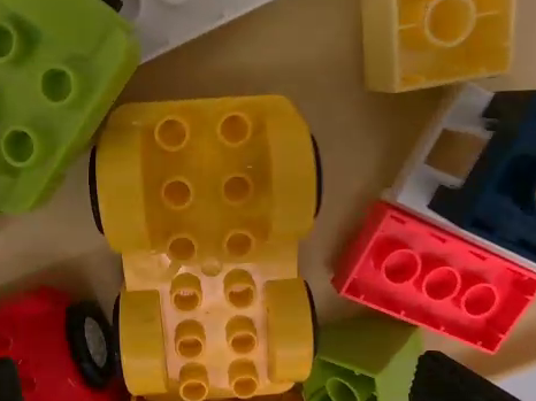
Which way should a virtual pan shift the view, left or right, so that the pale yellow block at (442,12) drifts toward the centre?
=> Right.
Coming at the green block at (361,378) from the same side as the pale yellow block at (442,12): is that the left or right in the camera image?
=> Right.
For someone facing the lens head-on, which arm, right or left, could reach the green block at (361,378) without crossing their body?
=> Left.
